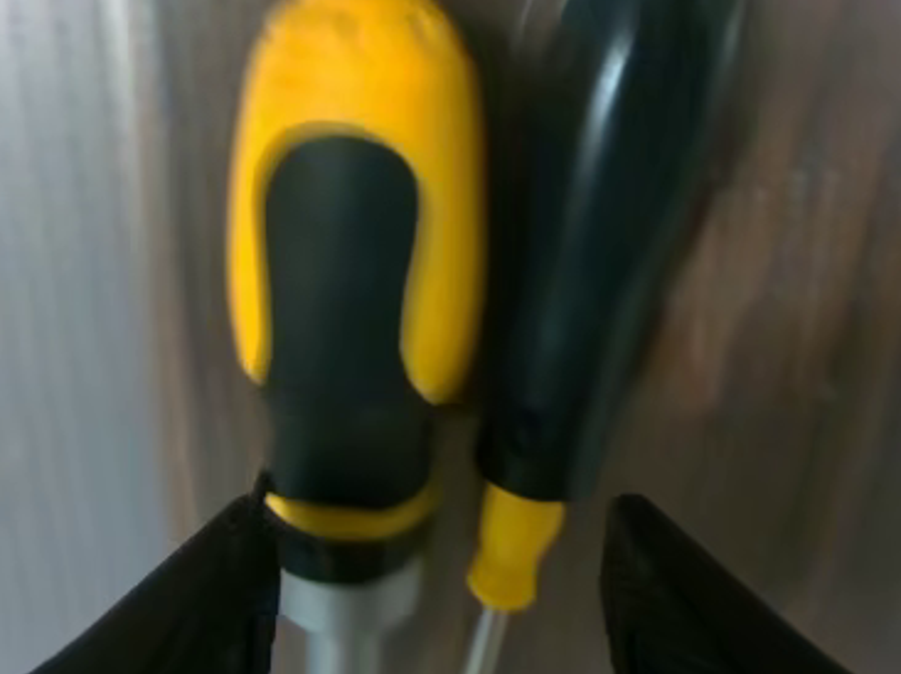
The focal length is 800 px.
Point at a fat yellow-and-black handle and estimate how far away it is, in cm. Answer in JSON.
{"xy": [358, 212], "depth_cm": 8.6}
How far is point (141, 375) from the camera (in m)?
0.12
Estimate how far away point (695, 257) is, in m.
0.12
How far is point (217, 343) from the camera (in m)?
0.12
